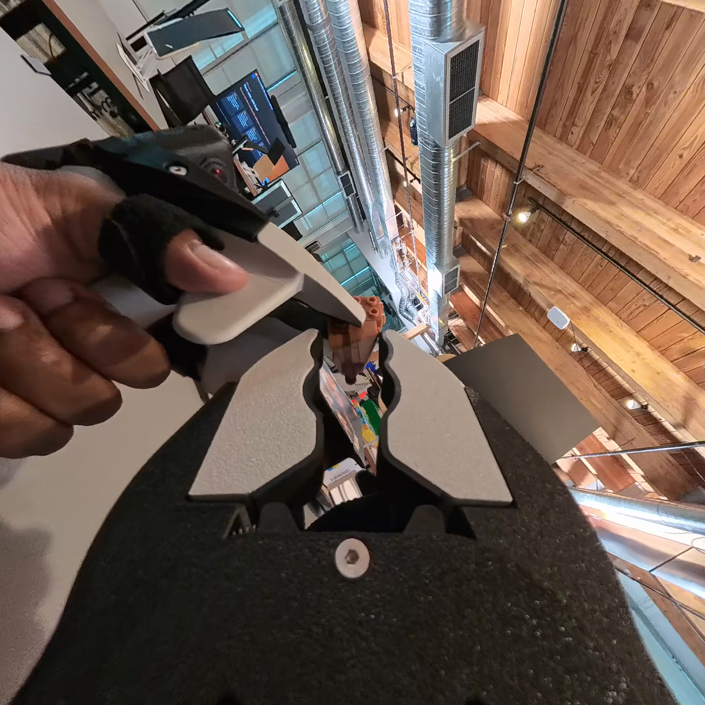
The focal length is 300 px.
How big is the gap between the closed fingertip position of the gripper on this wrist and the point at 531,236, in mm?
4360

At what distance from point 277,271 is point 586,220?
314.9 cm

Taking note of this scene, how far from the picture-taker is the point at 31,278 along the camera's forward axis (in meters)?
0.102

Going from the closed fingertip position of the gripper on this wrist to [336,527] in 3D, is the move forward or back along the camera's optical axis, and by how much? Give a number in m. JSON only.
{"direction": "forward", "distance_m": 0.022}

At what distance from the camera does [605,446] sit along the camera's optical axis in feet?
13.718

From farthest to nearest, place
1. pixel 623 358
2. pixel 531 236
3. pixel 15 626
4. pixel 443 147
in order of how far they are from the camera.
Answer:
1. pixel 531 236
2. pixel 623 358
3. pixel 443 147
4. pixel 15 626

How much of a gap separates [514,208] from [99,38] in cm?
384.9

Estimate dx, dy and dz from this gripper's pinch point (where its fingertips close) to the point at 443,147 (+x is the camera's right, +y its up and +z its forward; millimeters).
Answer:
(850, 1909, 2622)

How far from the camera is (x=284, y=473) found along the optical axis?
67mm

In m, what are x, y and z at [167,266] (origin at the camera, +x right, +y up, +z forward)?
(-0.063, 0.029, 0.100)

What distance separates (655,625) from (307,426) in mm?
7732

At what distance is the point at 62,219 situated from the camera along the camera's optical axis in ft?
0.323

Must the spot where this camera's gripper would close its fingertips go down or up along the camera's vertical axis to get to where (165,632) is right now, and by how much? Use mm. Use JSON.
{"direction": "down", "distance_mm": 48}

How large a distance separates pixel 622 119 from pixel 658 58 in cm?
36.0

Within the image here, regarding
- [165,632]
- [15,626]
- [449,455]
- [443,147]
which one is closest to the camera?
[165,632]

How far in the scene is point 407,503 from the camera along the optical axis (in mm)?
72

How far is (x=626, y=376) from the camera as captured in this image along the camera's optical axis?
2.998m

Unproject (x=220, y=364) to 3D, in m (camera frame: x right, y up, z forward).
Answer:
(-0.064, -0.006, 0.144)

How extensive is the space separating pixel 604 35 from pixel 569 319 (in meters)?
2.292

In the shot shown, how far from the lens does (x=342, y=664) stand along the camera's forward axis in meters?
0.039

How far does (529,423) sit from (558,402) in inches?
4.43

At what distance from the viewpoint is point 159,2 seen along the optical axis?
3966 millimetres

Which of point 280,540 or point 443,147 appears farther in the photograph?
point 443,147

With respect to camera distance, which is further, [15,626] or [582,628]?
[15,626]

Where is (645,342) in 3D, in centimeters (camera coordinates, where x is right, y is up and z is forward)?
(298.3, 9.9, 300.9)

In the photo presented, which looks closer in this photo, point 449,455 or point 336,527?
point 449,455

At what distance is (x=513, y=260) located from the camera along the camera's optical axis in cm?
369.5
